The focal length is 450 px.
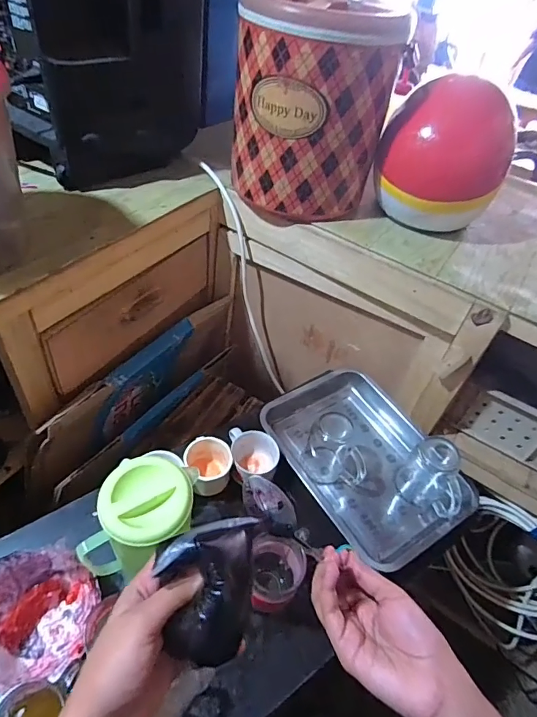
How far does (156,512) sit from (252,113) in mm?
639

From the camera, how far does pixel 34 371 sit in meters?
0.709

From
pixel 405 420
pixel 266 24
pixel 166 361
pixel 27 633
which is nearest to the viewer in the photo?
pixel 27 633

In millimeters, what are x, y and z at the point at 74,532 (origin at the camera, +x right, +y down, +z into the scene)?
(-298, 266, 686)

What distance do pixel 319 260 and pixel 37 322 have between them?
519mm

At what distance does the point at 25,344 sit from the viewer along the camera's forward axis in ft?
2.195

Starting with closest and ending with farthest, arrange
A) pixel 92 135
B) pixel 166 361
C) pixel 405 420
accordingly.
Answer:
pixel 92 135 < pixel 405 420 < pixel 166 361

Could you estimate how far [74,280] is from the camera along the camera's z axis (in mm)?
683

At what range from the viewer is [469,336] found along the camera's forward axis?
768 millimetres

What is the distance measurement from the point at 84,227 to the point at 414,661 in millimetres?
716

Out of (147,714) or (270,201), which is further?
(270,201)

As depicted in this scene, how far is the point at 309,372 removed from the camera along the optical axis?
3.527 feet

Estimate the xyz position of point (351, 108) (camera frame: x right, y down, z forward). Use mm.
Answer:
(131, -397, 701)

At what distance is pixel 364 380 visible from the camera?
935mm

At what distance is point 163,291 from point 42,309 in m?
0.255

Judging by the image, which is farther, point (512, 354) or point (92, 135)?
point (512, 354)

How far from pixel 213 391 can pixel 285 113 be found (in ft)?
2.010

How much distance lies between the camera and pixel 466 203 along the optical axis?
2.643 feet

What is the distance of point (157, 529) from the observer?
51.7cm

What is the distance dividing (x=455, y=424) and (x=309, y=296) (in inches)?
16.10

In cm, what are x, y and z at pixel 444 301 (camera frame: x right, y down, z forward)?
(29.7, -9.8, 76.6)

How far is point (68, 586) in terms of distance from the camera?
2.047 feet

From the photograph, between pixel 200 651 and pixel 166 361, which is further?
pixel 166 361
